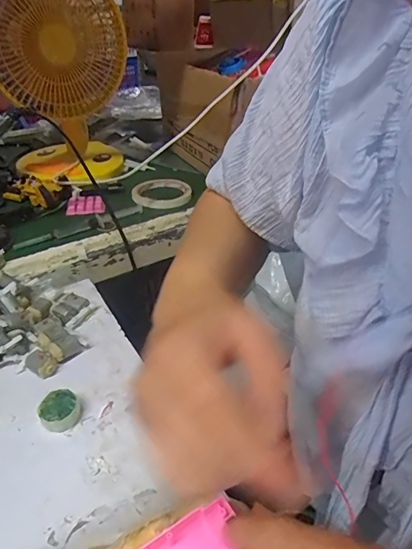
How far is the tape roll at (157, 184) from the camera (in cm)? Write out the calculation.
Edge pixels: (130, 194), (192, 194)
Physical span ≈ 10.4 cm
Span in pixels = 192 - 130 = 62 px
Focal length ≈ 410 px
Depth = focal length · physical span / span in pixels = 410 · 10.4 / 62 = 68.8 cm
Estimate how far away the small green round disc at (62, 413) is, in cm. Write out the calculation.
Edge pixels: (37, 410), (82, 410)
Physical span ≈ 3.9 cm
Span in pixels = 82 - 37 = 45 px
Depth = focal length · physical span / span in pixels = 410 · 3.9 / 45 = 35.5 cm
